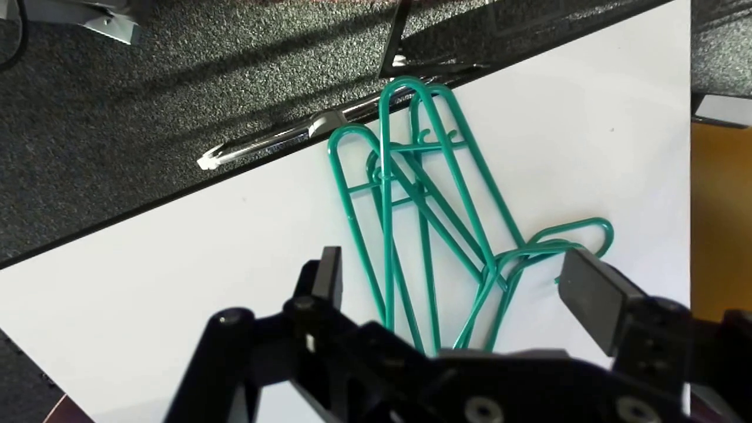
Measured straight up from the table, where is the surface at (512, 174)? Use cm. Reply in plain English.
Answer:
Its height is 0.0 centimetres.
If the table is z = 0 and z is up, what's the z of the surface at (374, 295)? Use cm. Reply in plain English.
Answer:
It's 1.7 centimetres up.
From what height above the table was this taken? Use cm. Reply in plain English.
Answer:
The camera is at 37.4 centimetres.
